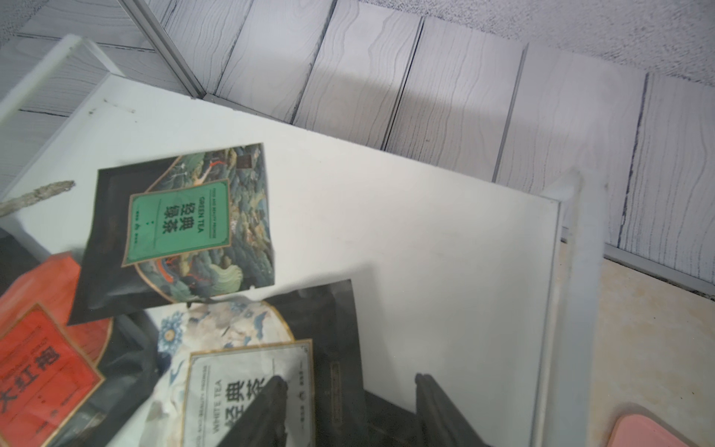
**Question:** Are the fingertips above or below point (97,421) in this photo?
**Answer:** Above.

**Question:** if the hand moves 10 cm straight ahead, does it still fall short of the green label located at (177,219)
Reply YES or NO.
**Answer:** NO.

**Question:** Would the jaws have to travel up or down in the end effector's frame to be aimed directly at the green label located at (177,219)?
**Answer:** Up.

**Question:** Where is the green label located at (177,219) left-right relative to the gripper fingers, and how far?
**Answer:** Left: 90 mm.

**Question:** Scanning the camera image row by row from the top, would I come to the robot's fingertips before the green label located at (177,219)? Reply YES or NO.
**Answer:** NO.

